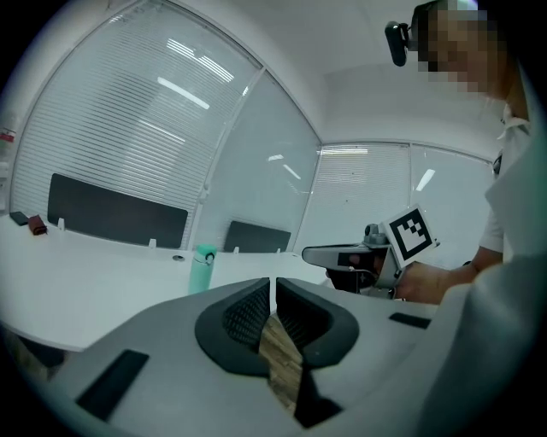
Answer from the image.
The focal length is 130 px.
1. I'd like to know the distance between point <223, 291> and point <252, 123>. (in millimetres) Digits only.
1115
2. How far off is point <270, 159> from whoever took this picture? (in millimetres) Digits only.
1081
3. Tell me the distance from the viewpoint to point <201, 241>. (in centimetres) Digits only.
78.4
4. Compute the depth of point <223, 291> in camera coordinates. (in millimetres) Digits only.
78
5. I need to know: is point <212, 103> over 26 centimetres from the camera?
Yes
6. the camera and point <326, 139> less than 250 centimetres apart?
Yes
